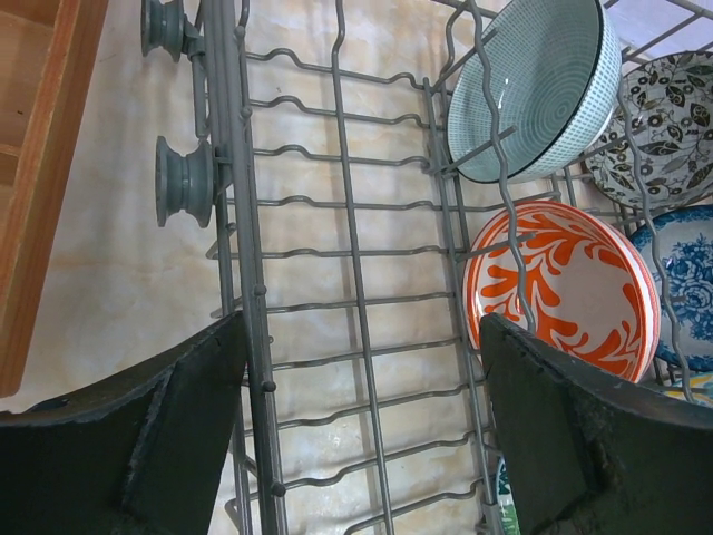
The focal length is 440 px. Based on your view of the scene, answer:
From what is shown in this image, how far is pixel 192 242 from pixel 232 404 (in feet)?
0.37

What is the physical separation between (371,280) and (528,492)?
0.551ft

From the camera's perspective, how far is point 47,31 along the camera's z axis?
0.672 ft

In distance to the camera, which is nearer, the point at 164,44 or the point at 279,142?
the point at 164,44

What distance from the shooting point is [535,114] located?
0.27 metres

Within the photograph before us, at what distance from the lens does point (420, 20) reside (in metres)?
0.32

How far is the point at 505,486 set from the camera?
10.20 inches

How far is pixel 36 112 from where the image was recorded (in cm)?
15.7

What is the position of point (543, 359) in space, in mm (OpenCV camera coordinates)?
(42, 21, 100)

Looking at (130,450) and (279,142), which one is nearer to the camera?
(130,450)

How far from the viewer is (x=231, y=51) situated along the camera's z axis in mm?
155

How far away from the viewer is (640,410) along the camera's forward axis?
0.220 ft

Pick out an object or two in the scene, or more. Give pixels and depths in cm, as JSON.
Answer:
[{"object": "orange-and-white bowl", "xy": [557, 290], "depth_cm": 26.2}]

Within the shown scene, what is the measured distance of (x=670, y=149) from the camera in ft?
1.20

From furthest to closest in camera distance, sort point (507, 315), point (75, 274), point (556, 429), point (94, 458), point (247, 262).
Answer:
point (507, 315) → point (75, 274) → point (247, 262) → point (556, 429) → point (94, 458)

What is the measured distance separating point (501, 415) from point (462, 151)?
199 millimetres

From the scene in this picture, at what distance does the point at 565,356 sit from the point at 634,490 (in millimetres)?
41

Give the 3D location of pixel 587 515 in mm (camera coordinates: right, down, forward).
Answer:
(41, 44, 77)
